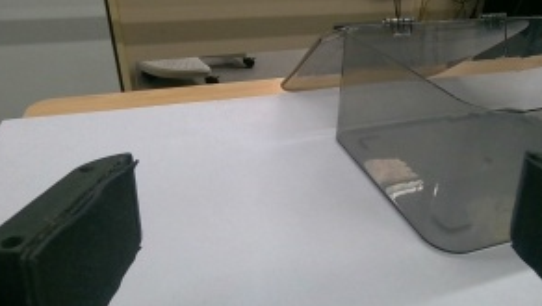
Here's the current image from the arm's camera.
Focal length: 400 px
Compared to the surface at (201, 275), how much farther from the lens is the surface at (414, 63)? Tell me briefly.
Roughly 13.4 cm.
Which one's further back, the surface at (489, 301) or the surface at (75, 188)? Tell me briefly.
Farther: the surface at (489, 301)
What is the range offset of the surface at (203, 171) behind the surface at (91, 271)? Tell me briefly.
Close to 24.6 cm.
